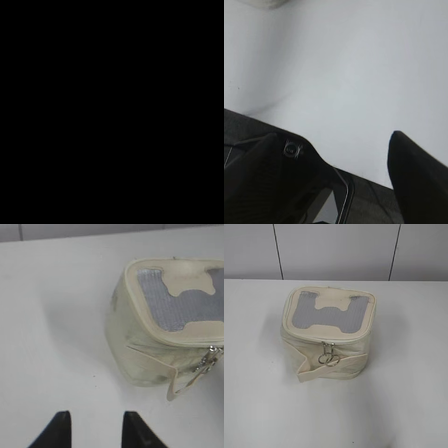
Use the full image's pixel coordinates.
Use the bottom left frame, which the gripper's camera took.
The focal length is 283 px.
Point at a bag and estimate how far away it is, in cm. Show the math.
Position in the image: (137, 351)
Edges: (131, 262), (215, 362)
Size in pixels = sqrt((215 - 131)^2 + (362 - 262)^2) = 131 px
Physical size ≈ 18.8 cm
Distance = focal length * physical size / size in pixels = 283 * 18.8 / 131 = 40.6 cm
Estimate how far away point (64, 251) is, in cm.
63.1
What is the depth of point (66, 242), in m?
0.65
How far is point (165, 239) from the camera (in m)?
0.69
